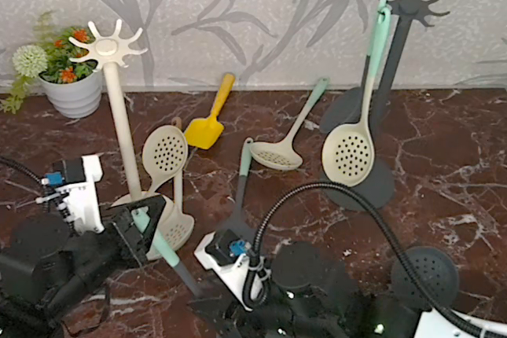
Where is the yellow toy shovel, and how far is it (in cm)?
(201, 133), 114.9 cm
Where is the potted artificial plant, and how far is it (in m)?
(69, 87), 1.091 m
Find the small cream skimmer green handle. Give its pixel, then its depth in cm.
(282, 154), 111.4 cm
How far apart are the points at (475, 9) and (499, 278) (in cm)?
51.3
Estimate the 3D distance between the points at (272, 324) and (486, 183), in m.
0.638
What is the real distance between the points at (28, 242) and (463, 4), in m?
0.931
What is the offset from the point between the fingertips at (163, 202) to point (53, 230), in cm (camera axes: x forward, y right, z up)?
-17.1, -9.2, -1.0
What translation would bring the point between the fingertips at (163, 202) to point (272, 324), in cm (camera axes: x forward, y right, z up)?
-9.7, 13.0, -12.5
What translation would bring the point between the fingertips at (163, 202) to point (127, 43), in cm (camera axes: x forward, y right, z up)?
-1.2, -4.4, 20.1
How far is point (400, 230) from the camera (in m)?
1.017
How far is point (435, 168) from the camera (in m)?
1.110
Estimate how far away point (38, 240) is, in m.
0.559
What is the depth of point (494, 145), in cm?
113.3
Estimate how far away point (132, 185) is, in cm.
92.2
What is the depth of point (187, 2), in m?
1.108
